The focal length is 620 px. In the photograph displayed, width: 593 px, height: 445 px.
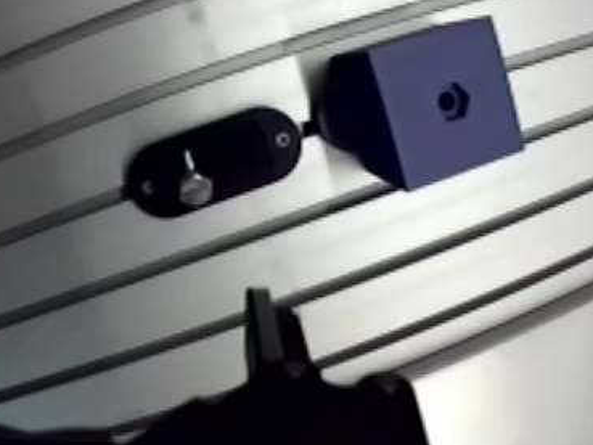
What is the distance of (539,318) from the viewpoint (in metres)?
0.424

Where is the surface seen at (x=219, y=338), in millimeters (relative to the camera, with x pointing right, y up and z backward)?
(-48, -73, -385)

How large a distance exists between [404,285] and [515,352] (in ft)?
0.344

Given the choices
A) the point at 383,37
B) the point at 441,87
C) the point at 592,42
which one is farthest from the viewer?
the point at 592,42

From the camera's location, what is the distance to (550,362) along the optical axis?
0.429 meters

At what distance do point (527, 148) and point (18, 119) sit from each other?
327 mm

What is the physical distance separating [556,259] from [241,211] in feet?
0.764

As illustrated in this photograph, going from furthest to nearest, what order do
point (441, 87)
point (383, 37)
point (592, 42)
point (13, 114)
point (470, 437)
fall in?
point (470, 437) > point (592, 42) > point (383, 37) > point (13, 114) > point (441, 87)

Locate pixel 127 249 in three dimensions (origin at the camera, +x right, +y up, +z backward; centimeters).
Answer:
(-10.1, -1.6, -36.2)

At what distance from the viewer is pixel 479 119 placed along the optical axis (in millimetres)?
311

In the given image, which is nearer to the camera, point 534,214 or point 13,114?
point 13,114

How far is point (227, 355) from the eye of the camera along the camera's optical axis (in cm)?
38.8

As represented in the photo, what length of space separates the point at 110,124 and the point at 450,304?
25.1 cm

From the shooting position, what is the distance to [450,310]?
0.421 metres

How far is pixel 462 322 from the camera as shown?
419 mm

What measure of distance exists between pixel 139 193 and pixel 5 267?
0.099 meters

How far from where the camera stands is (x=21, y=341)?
36.1 centimetres

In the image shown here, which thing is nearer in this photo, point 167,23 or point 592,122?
point 167,23

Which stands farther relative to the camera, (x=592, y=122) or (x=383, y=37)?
(x=592, y=122)

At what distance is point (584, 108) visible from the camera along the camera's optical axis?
1.311ft

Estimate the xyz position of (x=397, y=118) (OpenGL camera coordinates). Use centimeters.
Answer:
(5.1, 5.2, -30.3)

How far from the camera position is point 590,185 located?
0.422 meters

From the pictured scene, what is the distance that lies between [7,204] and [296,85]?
18.8 cm
